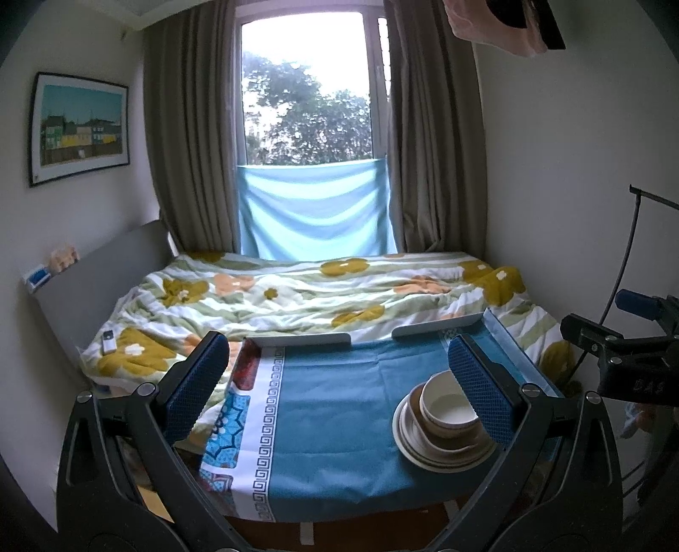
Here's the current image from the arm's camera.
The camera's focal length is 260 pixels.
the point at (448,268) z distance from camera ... 1.33 m
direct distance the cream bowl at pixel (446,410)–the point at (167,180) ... 1.80 m
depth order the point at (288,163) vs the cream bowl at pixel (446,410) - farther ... The point at (288,163)
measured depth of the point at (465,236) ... 1.61 m
